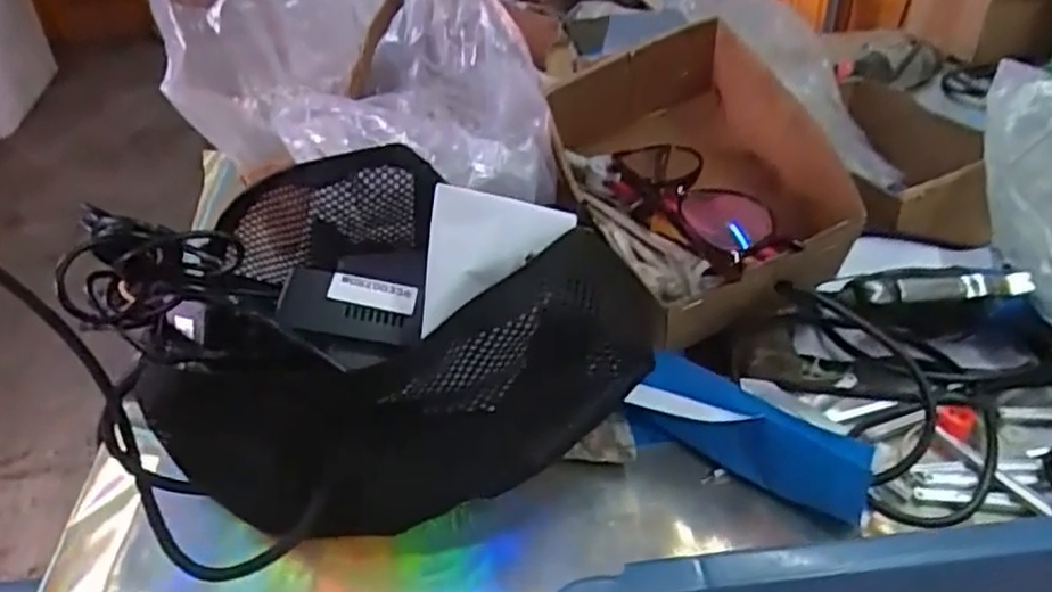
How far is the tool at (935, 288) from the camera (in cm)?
41.3
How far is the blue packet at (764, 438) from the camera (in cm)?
36.8
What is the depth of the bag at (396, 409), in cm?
38.5
